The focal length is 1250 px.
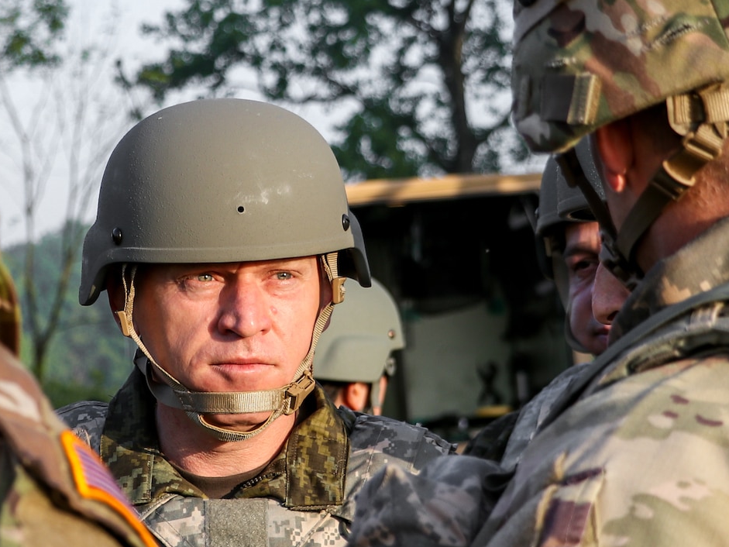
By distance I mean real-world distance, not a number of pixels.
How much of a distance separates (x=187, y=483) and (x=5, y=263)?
6.72 feet

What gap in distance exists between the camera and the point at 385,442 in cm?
400

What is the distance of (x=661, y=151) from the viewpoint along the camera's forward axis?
2.36 m

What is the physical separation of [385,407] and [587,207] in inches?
261

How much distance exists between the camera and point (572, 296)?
445cm

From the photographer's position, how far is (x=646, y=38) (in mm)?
2346

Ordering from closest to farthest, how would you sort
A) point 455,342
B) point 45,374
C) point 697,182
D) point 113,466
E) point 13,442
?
point 13,442, point 697,182, point 113,466, point 455,342, point 45,374

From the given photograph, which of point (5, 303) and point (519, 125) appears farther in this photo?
point (519, 125)

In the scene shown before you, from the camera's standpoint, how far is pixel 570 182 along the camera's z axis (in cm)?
268

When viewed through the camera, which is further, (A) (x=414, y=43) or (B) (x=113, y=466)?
(A) (x=414, y=43)

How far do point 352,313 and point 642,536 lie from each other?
4.34 meters

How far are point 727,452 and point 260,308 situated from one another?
2.12 meters

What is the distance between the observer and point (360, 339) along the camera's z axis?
602 centimetres

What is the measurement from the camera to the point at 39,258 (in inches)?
2247

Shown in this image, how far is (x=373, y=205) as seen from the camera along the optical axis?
9.78m

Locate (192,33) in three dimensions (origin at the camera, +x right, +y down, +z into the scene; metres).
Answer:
(-3.06, -4.26, 22.21)

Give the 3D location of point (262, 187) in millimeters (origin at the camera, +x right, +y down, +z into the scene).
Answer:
(-321, -270, 3903)

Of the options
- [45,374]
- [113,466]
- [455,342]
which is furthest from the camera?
[45,374]

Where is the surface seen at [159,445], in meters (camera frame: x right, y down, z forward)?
(-0.65, 0.54, 3.90)

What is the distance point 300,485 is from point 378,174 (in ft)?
60.2

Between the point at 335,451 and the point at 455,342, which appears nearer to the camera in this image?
the point at 335,451

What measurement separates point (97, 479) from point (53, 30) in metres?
16.3

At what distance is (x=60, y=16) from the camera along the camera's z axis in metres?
17.2
